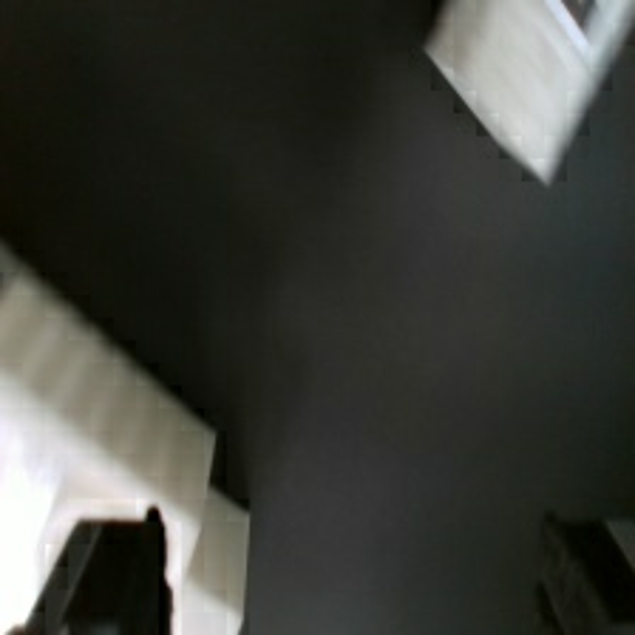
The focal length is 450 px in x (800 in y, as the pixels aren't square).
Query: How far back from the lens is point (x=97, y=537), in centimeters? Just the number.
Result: 7.6
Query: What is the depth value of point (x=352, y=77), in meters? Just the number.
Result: 0.140
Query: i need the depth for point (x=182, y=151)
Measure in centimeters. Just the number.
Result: 14.2
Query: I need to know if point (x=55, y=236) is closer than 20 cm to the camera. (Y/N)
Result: Y.
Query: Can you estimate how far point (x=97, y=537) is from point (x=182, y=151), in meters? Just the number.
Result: 0.083
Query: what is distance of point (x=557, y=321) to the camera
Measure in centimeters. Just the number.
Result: 16.5
